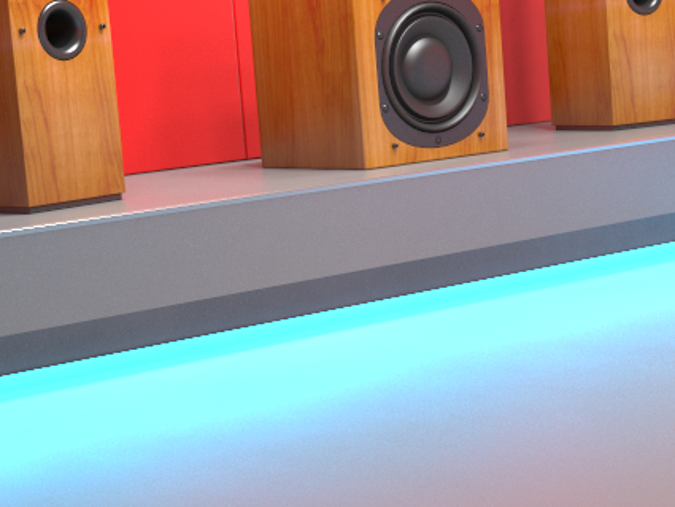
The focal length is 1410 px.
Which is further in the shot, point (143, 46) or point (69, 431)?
point (143, 46)

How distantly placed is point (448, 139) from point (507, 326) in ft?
1.71

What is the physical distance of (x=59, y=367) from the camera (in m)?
2.27

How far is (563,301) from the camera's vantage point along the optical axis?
2542 millimetres

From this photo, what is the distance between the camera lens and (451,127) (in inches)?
108

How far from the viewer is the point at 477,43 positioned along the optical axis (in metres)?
2.76

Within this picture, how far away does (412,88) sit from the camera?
2695 mm

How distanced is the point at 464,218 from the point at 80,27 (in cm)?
76

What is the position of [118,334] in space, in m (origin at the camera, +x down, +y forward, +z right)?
(0.14, 2.36, -0.37)

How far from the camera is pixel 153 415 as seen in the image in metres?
1.91

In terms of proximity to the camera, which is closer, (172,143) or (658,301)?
(658,301)

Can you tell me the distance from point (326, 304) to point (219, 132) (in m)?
0.69

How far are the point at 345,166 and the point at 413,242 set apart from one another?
0.90ft

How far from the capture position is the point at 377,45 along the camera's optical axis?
8.60 ft

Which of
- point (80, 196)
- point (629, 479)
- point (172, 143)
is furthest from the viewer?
point (172, 143)

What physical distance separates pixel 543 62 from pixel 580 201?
1.09 meters

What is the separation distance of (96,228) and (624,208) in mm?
1142

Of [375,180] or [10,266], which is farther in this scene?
[375,180]

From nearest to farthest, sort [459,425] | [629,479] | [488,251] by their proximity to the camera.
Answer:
[629,479] → [459,425] → [488,251]

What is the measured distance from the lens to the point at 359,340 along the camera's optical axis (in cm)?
232

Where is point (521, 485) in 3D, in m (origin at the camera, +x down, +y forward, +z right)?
(0.24, 1.50, 0.19)

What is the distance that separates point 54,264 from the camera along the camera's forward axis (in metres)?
2.07

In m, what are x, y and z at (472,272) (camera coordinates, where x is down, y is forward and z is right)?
(0.04, 2.83, 0.27)
